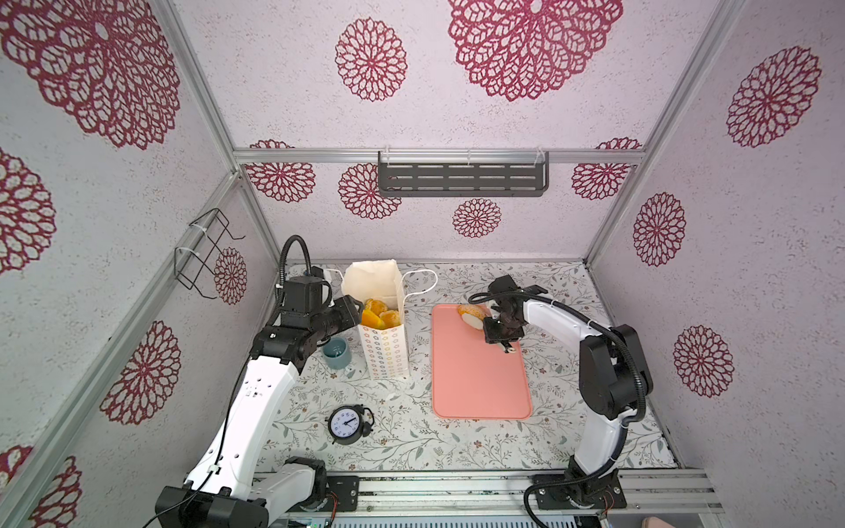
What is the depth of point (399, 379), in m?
0.94
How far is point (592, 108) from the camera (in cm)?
86.7
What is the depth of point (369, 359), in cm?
84.9
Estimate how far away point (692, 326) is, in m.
0.83
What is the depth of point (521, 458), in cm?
80.8
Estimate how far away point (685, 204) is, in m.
0.84
